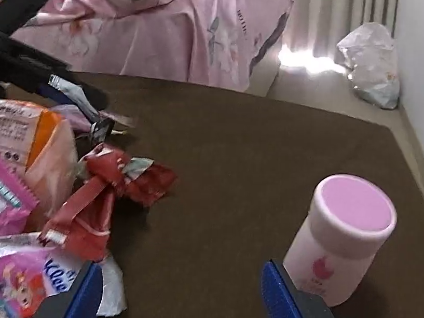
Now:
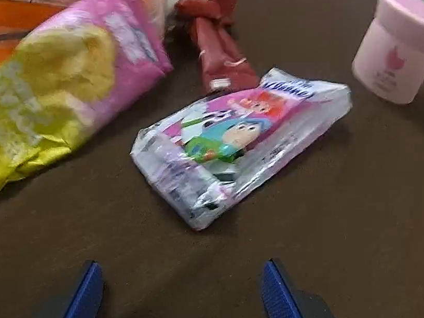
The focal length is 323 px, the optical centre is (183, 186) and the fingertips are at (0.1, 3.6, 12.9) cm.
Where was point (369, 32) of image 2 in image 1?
[300, 233]
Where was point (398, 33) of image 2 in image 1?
[328, 244]
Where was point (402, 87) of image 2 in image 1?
[332, 292]
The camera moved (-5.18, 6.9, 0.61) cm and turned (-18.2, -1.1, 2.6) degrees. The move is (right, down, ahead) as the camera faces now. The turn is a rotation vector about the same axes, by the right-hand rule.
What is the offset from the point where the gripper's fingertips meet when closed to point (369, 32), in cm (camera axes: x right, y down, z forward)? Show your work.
Same point in image 1: (300, 233)
Lens distortion: too large to triangulate
Depth by eye ≈ 17.0 cm
Right of the camera ≈ 12.4 cm
Down from the camera ≈ -10.2 cm
From the fingertips = (right, down, depth) − fingertips = (12.4, -10.2, 17.0) − (0.1, 3.6, 12.9) = (12.3, -13.8, 4.1) cm
Between the fingers? no
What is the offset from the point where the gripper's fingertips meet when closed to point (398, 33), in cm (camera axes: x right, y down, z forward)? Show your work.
Same point in image 1: (328, 244)
Lens distortion: too large to triangulate
Depth by eye ≈ 14.4 cm
Right of the camera ≈ 12.9 cm
Down from the camera ≈ -9.1 cm
From the fingertips = (right, down, depth) − fingertips = (12.9, -9.1, 14.4) − (0.1, 3.6, 12.9) = (12.8, -12.7, 1.5) cm
Between the fingers? no
